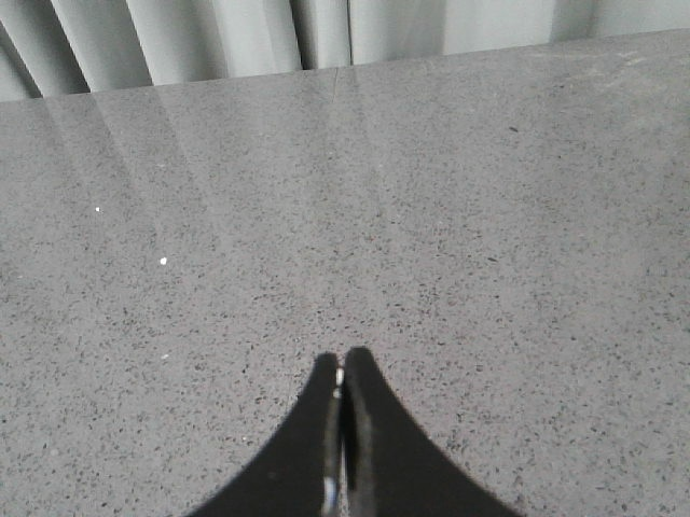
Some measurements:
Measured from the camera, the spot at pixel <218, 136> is 52.6 centimetres away.
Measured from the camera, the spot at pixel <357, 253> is 36.5 centimetres away.
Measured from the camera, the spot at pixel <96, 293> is 36.8 centimetres away.
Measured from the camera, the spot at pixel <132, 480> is 25.8 centimetres away.
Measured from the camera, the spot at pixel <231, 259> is 37.8 centimetres away.
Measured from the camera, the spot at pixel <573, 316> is 30.0 centimetres away.
